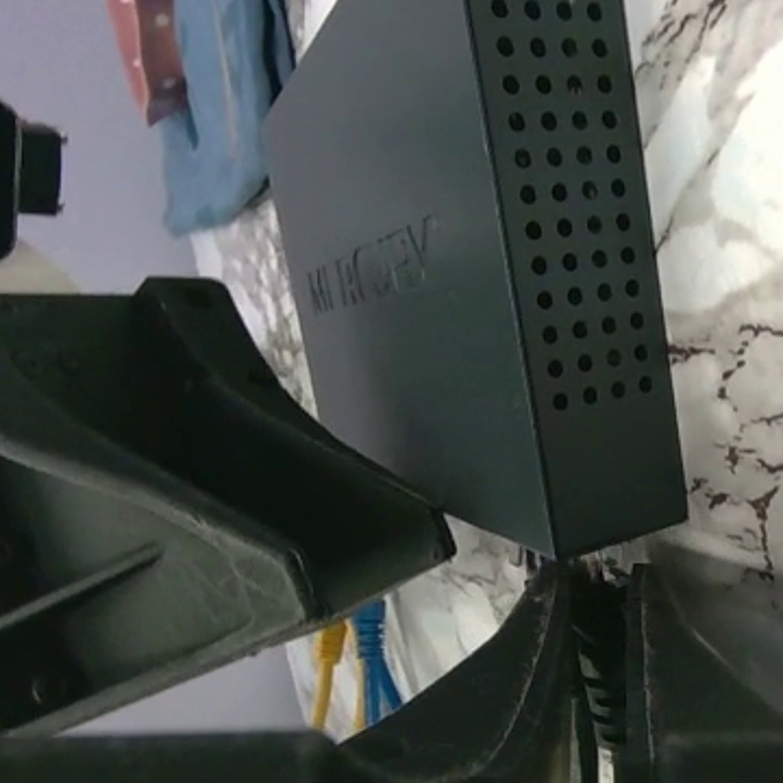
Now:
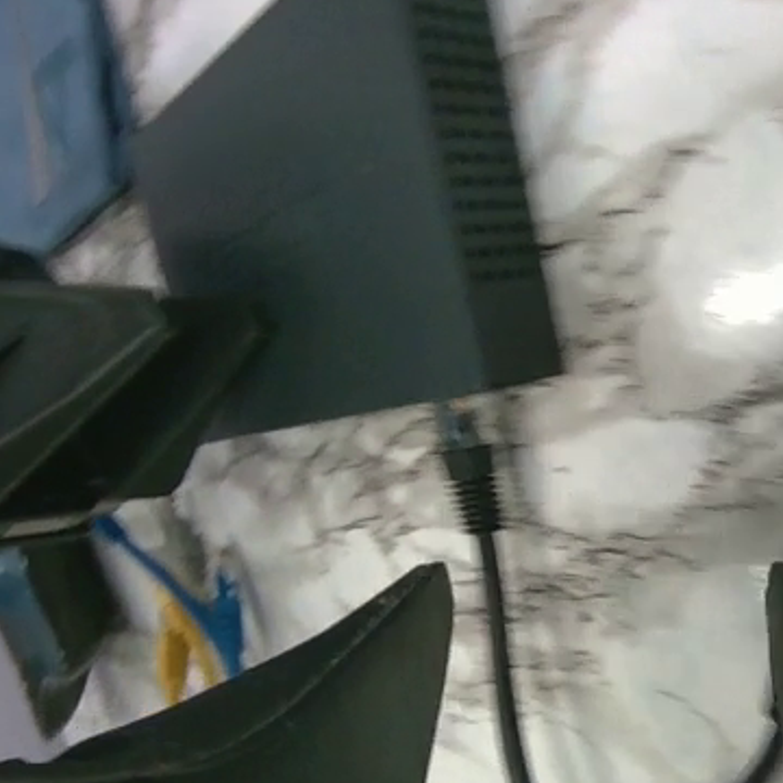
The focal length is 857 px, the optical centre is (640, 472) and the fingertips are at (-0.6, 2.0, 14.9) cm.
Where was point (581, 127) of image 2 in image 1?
[719, 191]
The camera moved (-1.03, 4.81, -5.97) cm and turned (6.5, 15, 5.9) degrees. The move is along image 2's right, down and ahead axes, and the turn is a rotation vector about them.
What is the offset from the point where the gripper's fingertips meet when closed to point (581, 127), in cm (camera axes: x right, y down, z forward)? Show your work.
In image 1: (719, 191)
Lens distortion: small
Without the rotation = (719, 191) rotated by (-6.5, -15, -5.9) degrees = (470, 297)
Shift in y = 297 − 127 = 170 px
Pixels from centre = 297 − 472 = -175 px
Depth = (focal length × move down − pixels from centre × move ahead) ÷ shift = (857 × 4.81 − (-175) × (-5.97)) ÷ 170 = (4122.17 − 1044.75) ÷ 170 = 3077.42 ÷ 170 = 18.1 cm
Right of the camera = (x − centre x) × depth ÷ focal length = (581 − 640) × 18.1 ÷ 857 = -1.2 cm
Down from the camera = (y − centre y) × depth ÷ focal length = (127 − 472) × 18.1 ÷ 857 = -7.3 cm
From the fingertips = (right, down, depth) − fingertips = (-1.2, -7.3, 18.1) − (-0.6, 2.0, 14.9) = (-0.6, -9.3, 3.2) cm
Between the fingers? no
